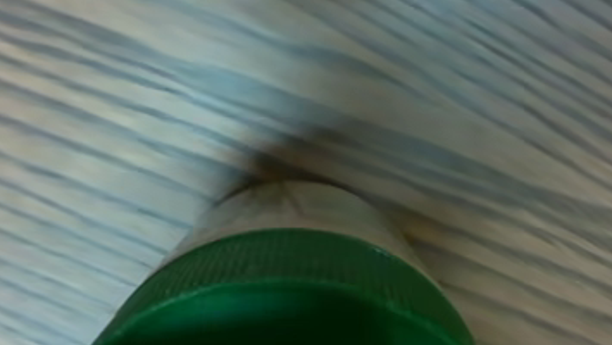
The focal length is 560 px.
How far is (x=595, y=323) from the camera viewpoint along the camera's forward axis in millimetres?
153

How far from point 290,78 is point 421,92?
0.03m

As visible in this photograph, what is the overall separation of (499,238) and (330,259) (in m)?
0.09

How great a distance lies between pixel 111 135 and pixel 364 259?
0.09 m

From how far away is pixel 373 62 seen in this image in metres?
0.14

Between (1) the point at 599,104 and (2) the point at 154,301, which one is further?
(1) the point at 599,104

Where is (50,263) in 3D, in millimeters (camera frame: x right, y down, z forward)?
(-73, 26, 157)

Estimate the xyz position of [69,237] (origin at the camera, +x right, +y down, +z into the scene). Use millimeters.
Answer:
(-66, 18, 154)

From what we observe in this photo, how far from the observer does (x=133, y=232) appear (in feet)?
0.50

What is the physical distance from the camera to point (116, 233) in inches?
6.04

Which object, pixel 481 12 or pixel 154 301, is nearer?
pixel 154 301

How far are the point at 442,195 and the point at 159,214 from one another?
0.248ft

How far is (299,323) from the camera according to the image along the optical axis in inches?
2.74

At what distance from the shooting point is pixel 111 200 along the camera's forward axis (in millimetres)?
151

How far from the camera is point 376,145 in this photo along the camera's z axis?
0.472ft

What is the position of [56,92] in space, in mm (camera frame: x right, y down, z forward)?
(-64, -21, 144)

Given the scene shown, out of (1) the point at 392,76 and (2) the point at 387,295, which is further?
(1) the point at 392,76

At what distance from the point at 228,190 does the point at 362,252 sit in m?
0.07

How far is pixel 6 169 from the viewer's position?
150mm

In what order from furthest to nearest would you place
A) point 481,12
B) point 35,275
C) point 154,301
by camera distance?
point 35,275 → point 481,12 → point 154,301

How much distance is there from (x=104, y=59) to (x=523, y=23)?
103 millimetres

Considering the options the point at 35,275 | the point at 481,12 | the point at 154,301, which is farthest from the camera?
the point at 35,275

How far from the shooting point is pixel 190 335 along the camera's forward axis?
6.9 centimetres
